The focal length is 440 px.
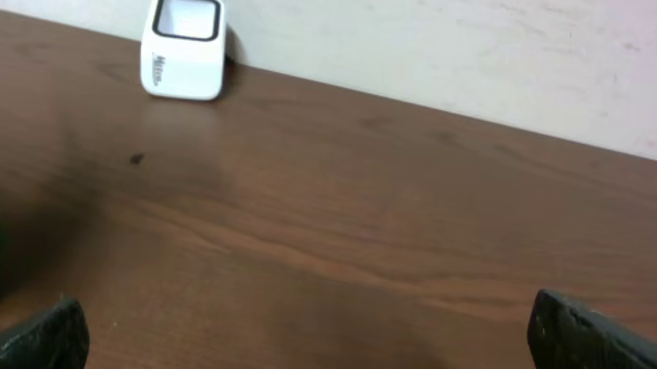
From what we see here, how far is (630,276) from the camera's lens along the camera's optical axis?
38.1 centimetres

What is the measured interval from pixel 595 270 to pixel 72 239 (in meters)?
0.407

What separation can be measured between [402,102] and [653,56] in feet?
0.930

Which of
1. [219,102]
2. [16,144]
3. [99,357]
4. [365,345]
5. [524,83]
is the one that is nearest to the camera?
[99,357]

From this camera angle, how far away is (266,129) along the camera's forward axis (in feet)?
1.518

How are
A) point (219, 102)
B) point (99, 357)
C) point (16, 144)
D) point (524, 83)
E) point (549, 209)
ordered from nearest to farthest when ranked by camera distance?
1. point (99, 357)
2. point (16, 144)
3. point (549, 209)
4. point (219, 102)
5. point (524, 83)

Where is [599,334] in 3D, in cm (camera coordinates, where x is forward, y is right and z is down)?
(7.7, 4.5, 2.5)

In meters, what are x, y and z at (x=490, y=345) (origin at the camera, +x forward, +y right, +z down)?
(0.293, 0.104, 0.104)

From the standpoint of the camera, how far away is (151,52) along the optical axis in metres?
0.447

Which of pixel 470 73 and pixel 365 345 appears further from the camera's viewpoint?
pixel 470 73

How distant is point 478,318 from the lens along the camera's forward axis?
0.311m

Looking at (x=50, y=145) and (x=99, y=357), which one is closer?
(x=99, y=357)

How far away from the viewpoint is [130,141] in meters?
0.397

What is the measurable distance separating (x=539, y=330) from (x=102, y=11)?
65.7 cm

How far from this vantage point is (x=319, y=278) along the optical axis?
31.0cm

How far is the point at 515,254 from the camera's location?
0.376 meters

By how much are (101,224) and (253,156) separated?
15.3cm

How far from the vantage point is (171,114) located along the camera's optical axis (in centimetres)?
45.2

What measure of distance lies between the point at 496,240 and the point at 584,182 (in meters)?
0.187

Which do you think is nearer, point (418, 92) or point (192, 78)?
point (192, 78)

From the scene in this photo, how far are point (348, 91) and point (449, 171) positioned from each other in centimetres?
18.9

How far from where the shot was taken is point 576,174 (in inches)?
20.26

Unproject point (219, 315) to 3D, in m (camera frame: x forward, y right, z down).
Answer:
(0.269, -0.068, 0.081)
